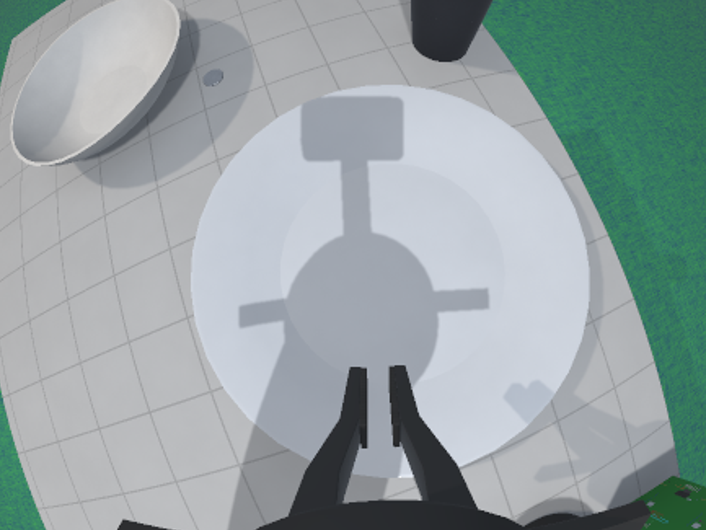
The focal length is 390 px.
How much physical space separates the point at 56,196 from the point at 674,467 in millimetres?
585

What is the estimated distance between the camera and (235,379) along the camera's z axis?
8.73 inches

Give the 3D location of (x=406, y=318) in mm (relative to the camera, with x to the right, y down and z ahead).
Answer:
(34, 34, 244)

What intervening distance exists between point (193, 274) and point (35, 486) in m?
0.262

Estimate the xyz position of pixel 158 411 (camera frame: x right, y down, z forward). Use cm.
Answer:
(-13.9, 10.2, 24.0)

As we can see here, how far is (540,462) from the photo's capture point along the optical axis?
0.222 meters

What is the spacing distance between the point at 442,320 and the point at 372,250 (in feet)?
0.211

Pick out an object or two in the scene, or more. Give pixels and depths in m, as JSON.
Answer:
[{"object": "bowl", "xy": [95, 80], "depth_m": 0.305}, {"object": "plate", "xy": [390, 273], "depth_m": 0.251}, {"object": "coin", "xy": [212, 77], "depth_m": 0.296}]

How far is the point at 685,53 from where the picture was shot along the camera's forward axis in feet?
4.611

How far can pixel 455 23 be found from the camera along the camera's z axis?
242mm

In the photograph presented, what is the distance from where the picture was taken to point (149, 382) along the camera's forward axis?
24.4 centimetres

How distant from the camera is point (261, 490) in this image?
0.742ft

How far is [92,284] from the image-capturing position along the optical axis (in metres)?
0.262

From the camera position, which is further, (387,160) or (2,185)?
(2,185)

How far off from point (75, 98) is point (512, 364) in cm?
45.0

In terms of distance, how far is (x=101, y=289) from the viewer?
0.856ft
